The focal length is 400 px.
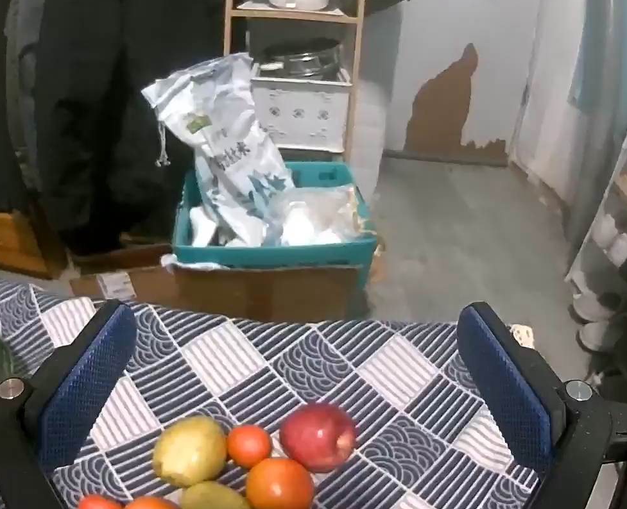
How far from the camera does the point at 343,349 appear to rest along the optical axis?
0.466 m

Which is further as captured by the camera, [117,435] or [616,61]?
[616,61]

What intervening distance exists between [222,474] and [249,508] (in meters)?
0.068

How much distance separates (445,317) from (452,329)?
0.580m

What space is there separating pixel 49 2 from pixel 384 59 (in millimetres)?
911

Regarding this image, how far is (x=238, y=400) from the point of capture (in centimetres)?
41.8

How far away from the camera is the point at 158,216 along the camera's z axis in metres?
0.818

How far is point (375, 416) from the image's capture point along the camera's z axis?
0.417 m

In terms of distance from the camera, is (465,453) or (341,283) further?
(341,283)

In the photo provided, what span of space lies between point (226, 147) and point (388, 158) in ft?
3.969

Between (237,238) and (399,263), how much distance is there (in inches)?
25.38

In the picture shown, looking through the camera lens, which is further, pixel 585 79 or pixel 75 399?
pixel 585 79

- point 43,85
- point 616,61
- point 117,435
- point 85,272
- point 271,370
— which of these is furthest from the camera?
point 616,61

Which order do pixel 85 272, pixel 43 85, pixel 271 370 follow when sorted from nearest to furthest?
1. pixel 271 370
2. pixel 43 85
3. pixel 85 272

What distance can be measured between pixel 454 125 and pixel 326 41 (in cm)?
101.3

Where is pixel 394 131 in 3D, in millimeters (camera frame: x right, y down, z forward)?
(370, -547, 1703)

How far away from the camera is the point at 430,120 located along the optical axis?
166.6 cm

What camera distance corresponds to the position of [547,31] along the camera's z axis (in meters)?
1.335

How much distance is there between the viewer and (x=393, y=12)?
962mm

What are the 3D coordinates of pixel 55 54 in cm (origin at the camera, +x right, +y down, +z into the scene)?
(-43.9, -32.2, 50.2)

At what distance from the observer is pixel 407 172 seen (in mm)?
1675

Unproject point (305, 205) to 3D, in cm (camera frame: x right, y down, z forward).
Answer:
(-1.4, -8.6, 69.3)

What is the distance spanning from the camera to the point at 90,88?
1.818ft
